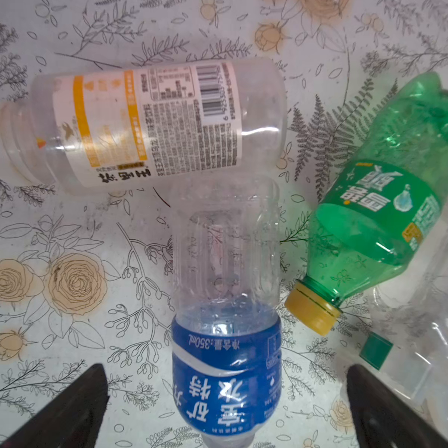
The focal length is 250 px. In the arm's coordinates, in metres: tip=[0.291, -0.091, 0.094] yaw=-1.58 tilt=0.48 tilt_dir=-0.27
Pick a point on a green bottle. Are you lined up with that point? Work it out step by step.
Green bottle: at (377, 213)
Spot straight below the gripper: (219, 351)
Offset right in the picture ≈ 0.083 m
Offset up in the picture ≈ 0.062 m
Picture right, in the arm's axes = (cos(yaw), sin(yaw)) = (cos(-1.58), sin(-1.58)) = (-0.009, -1.000)
Picture up, in the arm's axes = (-sin(yaw), cos(yaw)) = (1.000, -0.009)
Move = offset right · picture right + offset up · picture up = 0.083 · (-0.009, -1.000) + 0.062 · (1.000, -0.009) = (0.061, -0.084) m
Target = tip + move = (0.291, -0.091) + (0.061, -0.084) = (0.352, -0.175) m
Length of the move = √(0.061² + (-0.084)²) = 0.104 m
Lined up (within 0.02 m)? 0.104 ≥ 0.02, so no
